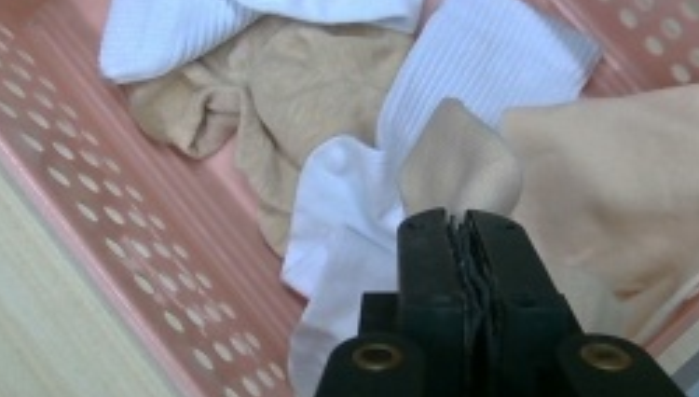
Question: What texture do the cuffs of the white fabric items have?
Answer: They have a ribbed texture with fine parallel lines.

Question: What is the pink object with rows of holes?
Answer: A plastic basket

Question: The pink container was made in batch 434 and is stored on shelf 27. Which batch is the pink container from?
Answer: Batch 434

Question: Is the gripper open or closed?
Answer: The gripper's black jaws are closed or very nearly closed.

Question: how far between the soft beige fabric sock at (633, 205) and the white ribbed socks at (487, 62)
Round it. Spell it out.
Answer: Eight centimetres.

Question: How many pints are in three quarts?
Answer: There are six pints in three quarts.

